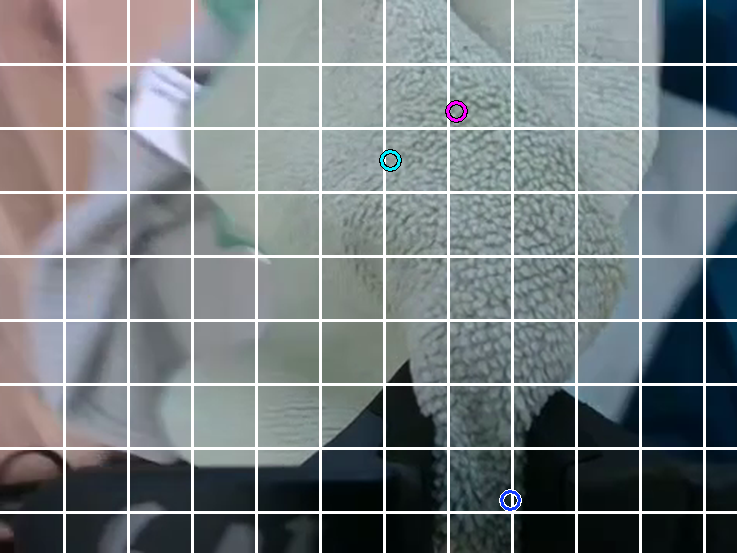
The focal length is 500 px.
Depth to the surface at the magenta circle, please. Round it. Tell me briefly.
Roughly 4 inches from the viewpoint.
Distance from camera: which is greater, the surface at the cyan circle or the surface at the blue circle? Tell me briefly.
The surface at the cyan circle is more distant.
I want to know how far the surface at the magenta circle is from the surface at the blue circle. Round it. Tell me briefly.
Just about 3 inches.
